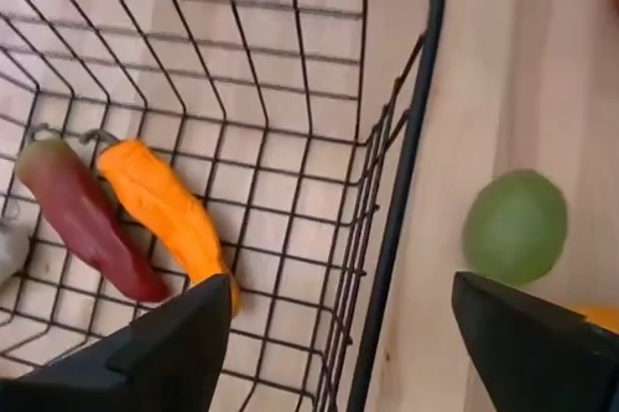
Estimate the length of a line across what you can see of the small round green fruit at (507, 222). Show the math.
Real size ≈ 4.6 cm
Opposite edges: (471, 208), (564, 245)
Size in pixels = √((564 - 471)² + (245 - 208)²) = 100 px
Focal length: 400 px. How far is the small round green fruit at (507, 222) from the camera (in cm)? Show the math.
Depth = focal length · real size / size in pixels = 400 · 4.6 / 100 = 18.4 cm
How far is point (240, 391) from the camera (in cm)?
24.1
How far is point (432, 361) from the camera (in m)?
0.227
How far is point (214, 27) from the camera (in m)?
0.272
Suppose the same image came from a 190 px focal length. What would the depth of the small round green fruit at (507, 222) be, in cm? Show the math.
Depth = focal length · real size / size in pixels = 190 · 4.6 / 100 = 8.7 cm
